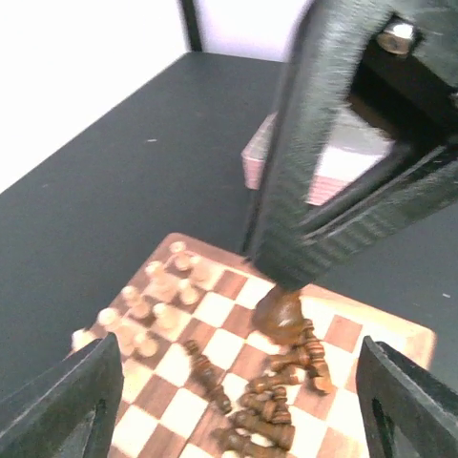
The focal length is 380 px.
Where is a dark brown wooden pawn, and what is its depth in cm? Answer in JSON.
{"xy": [201, 366], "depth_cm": 31.9}
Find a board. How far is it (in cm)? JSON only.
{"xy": [167, 420], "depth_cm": 29.9}
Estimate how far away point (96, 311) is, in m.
0.405
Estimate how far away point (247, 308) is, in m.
0.357
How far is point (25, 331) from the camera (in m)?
0.400
